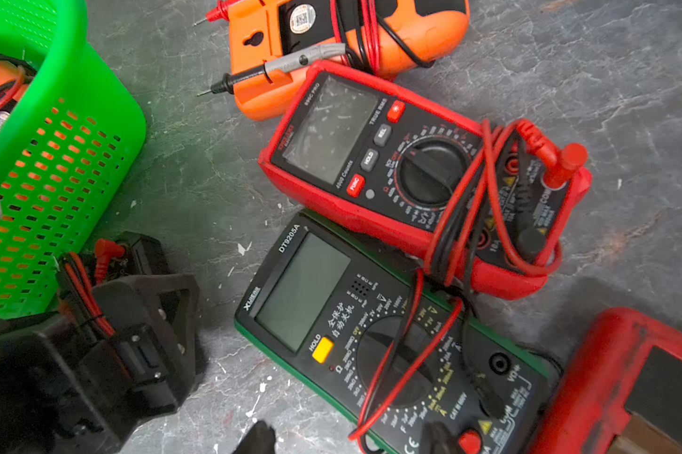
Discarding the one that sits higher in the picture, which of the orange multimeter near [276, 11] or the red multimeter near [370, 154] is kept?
The red multimeter
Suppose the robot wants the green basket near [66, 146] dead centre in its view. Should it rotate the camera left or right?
Left
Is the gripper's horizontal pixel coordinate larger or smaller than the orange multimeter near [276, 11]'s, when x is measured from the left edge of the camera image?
Larger
